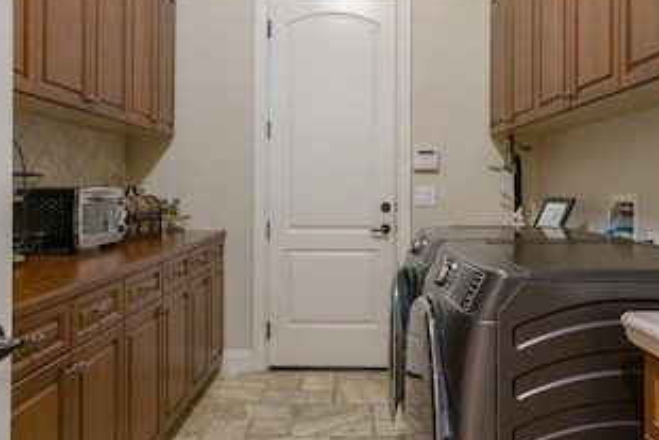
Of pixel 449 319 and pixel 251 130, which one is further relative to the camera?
pixel 251 130

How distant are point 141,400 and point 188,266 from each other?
765 millimetres

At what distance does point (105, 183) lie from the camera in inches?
129

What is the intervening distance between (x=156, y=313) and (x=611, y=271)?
65.9 inches

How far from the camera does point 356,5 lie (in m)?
3.52

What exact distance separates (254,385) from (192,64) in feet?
6.34

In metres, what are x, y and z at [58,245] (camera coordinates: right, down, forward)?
(-1.03, 0.09, 2.26)

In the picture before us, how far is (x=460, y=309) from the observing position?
135 cm

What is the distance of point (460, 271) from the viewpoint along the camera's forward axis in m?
1.48

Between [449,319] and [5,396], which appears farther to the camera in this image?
[449,319]

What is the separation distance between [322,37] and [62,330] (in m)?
2.52

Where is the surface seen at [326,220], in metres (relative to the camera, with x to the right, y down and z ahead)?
(-0.01, 0.00, 3.58)

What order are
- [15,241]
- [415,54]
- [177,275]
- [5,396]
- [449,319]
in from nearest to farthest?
[5,396]
[449,319]
[15,241]
[177,275]
[415,54]

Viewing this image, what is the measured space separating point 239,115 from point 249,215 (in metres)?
0.61

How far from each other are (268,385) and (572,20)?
2440 millimetres

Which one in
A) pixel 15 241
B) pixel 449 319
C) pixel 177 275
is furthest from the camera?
pixel 177 275

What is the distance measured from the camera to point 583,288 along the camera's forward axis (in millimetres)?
1271

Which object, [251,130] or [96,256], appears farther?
[251,130]

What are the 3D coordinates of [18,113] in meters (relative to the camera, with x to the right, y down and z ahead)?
(-1.28, -0.44, 2.45)

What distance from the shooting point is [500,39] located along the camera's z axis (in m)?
3.19

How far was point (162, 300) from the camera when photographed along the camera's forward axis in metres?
2.39

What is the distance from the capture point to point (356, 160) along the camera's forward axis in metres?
3.56

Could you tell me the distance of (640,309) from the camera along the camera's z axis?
1277mm
